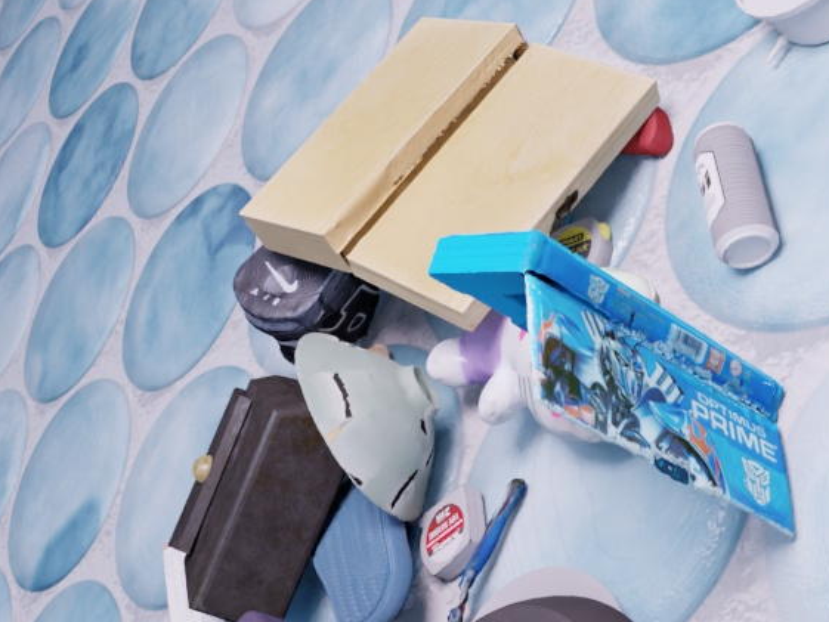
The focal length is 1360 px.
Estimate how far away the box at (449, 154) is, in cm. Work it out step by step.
Edges: (241, 212), (656, 85)
Actual span ≈ 34.5 cm
Apparent span = √((656 - 241)² + (212 - 85)²) = 434 px
Depth = focal length · actual span / apparent span = 1360 · 34.5 / 434 = 108.1 cm
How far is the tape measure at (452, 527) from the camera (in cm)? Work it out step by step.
Edges: (474, 487), (427, 572)
Actual span ≈ 7.6 cm
Apparent span = √((474 - 427)² + (572 - 487)²) = 97 px
Depth = focal length · actual span / apparent span = 1360 · 7.6 / 97 = 106.6 cm
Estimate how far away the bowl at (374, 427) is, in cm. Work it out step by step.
Edges: (322, 333), (411, 522)
Actual span ≈ 16.6 cm
Apparent span = √((411 - 322)² + (522 - 333)²) = 209 px
Depth = focal length · actual span / apparent span = 1360 · 16.6 / 209 = 108.0 cm
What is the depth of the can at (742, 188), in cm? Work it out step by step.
Edges: (714, 124), (754, 269)
Actual span ≈ 10.5 cm
Apparent span = √((754 - 714)² + (269 - 124)²) = 150 px
Depth = focal length · actual span / apparent span = 1360 · 10.5 / 150 = 95.2 cm
